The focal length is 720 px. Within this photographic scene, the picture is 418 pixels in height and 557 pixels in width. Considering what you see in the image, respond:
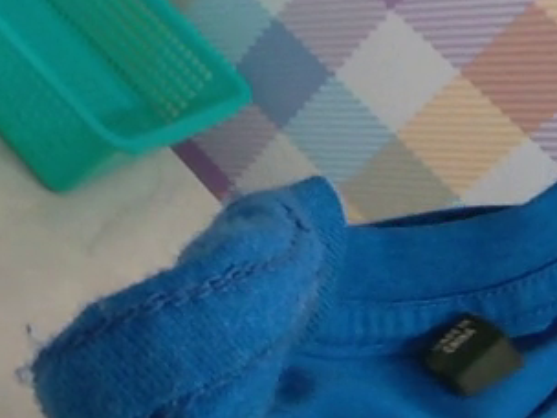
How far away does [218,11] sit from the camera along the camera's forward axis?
2.593ft

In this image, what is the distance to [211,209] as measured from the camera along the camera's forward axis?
0.752 m

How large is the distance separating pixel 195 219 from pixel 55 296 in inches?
8.43

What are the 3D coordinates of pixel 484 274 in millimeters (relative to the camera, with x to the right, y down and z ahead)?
(44, 14, 166)

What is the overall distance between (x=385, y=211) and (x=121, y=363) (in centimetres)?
73.4

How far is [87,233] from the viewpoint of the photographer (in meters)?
0.602

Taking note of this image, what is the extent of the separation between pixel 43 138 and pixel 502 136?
1.403ft

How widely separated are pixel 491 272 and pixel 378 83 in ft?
1.968

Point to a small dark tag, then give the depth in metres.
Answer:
(462,354), 0.162 metres

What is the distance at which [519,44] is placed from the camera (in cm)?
68.9

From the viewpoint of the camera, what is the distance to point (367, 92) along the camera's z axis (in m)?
0.754

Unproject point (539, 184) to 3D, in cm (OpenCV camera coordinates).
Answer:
(24.0, -2.4, 71.7)

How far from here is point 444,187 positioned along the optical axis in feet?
2.466

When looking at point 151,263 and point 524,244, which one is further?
point 151,263

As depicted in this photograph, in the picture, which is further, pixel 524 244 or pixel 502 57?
pixel 502 57

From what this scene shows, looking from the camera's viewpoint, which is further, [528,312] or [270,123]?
[270,123]

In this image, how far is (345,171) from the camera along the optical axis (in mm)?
786

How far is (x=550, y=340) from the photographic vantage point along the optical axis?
0.588ft
